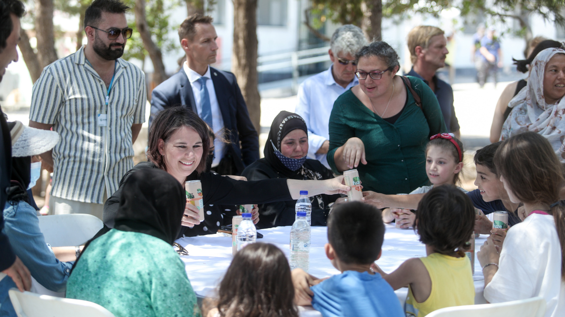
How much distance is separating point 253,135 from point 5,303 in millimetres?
5321

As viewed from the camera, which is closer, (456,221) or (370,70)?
(456,221)

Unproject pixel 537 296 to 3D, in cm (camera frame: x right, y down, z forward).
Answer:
(108, 59, 430)

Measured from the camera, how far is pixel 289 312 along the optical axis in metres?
3.58

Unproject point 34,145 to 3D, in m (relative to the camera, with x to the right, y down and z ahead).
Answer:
(-1.28, -0.07, 5.23)

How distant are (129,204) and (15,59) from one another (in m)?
0.96

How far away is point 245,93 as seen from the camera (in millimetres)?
12812

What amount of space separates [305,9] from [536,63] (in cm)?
1235

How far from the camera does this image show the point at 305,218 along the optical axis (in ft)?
19.3

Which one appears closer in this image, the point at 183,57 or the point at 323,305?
the point at 323,305

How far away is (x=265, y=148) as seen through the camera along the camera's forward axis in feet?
26.5

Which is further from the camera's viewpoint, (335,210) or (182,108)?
(182,108)

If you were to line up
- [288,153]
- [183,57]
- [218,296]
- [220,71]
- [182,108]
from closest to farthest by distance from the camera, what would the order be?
[218,296] < [182,108] < [288,153] < [220,71] < [183,57]

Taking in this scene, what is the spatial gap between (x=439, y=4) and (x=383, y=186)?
33.5 ft

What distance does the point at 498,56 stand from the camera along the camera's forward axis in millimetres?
36187

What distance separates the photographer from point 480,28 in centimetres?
3272

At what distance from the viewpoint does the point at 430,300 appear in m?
4.11

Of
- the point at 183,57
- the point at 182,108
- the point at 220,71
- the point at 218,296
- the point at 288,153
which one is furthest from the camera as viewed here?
the point at 183,57

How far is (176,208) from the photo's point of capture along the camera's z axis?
4.03 m

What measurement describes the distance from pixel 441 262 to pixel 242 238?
128 centimetres

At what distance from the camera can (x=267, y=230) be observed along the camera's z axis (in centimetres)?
670

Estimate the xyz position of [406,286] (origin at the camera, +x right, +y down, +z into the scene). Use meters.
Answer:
(0.52, 0.54, 4.27)

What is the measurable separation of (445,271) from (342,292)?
57cm
